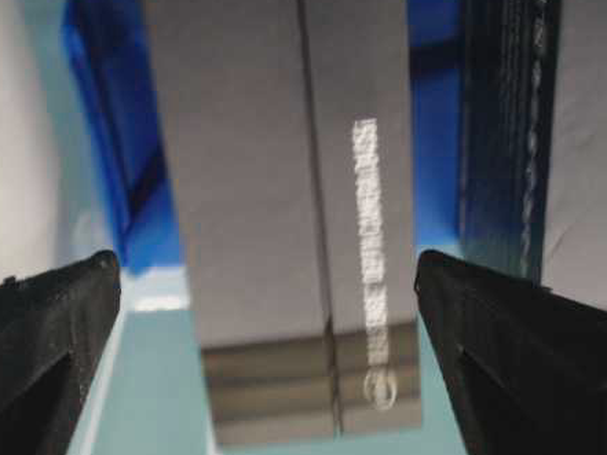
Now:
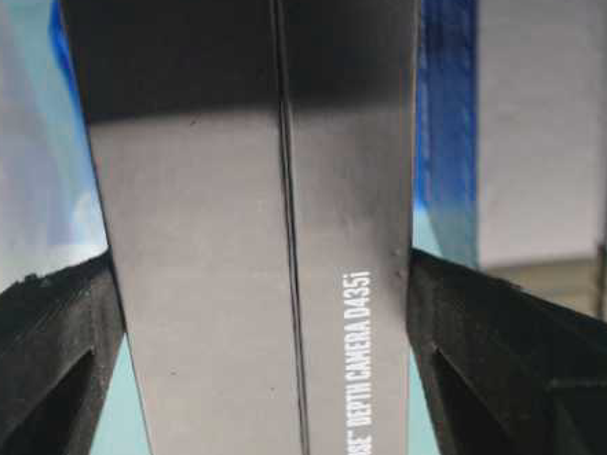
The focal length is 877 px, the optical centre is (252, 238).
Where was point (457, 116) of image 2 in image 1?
[518, 143]
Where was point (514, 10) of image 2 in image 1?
[601, 22]
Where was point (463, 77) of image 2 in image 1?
[531, 99]
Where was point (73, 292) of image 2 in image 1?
on the gripper
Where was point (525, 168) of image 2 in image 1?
[600, 203]
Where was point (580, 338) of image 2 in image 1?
on the gripper
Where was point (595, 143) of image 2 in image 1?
out of view
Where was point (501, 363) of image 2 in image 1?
on the gripper
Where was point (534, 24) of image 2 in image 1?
out of view
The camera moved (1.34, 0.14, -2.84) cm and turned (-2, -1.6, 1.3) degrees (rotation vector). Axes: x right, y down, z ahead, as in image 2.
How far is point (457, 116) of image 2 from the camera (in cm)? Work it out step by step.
Same point in image 1: (518, 143)
Lens distortion: small
With the camera's turn undone = (518, 143) rotated by (2, 1.6, -1.3) degrees = (544, 105)
Parallax in x = 544 − 457 = 87 px
Pixels from centre = 544 − 252 = 292 px
Depth = (focal length × move right − pixels from centre × move ahead) ÷ parallax = (877 × 1.34 − 292 × (-2.84)) ÷ 87 = (1175.18 − (-829.28)) ÷ 87 = 2004.46 ÷ 87 = 23.0 cm
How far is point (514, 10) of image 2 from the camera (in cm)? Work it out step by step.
Same point in image 1: (601, 22)
Lens distortion: small
With the camera's turn undone = (601, 22) rotated by (2, 1.6, -1.3) degrees = (628, -22)
Parallax in x = 628 − 514 = 114 px
Pixels from centre = 628 − 252 = 376 px
Depth = (focal length × move right − pixels from centre × move ahead) ÷ parallax = (877 × 1.34 − 376 × (-2.84)) ÷ 114 = (1175.18 − (-1067.84)) ÷ 114 = 2243.02 ÷ 114 = 19.7 cm
